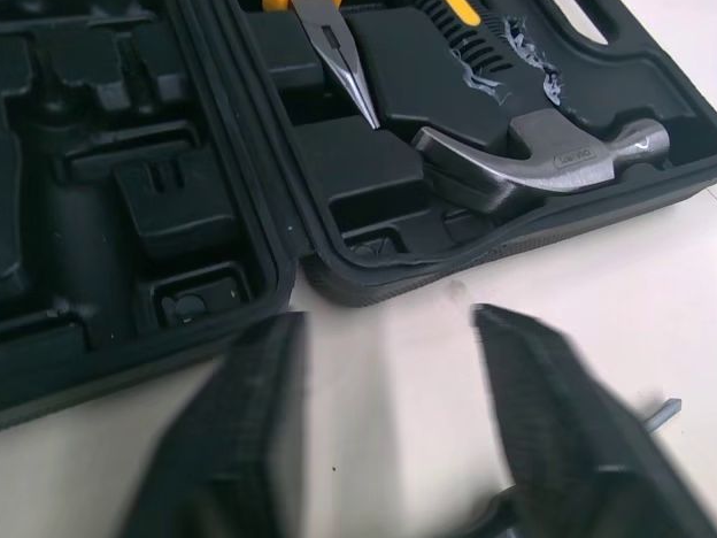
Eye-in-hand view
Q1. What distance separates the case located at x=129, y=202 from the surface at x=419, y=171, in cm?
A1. Around 8.7 centimeters

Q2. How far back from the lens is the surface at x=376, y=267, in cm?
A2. Around 12.6 centimeters

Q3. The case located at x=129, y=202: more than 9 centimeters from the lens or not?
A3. Yes

